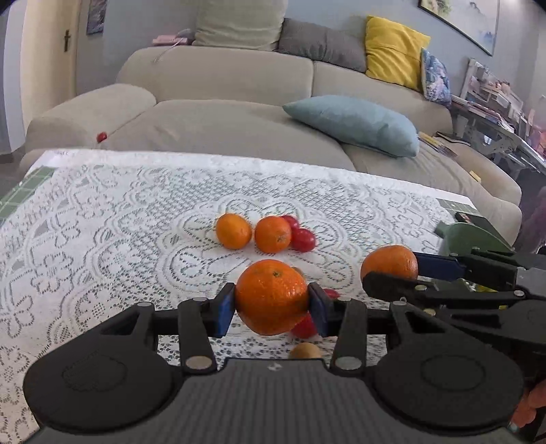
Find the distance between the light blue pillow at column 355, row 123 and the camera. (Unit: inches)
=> approximately 27.7 in
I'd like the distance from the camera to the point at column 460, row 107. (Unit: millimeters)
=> approximately 1186 mm
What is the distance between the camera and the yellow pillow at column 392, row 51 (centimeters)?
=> approximately 104.5 cm
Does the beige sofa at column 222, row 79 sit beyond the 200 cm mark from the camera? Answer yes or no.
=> no
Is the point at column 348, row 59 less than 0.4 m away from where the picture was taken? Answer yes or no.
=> no
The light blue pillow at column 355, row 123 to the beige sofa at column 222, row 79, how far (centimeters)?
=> approximately 70.1 cm
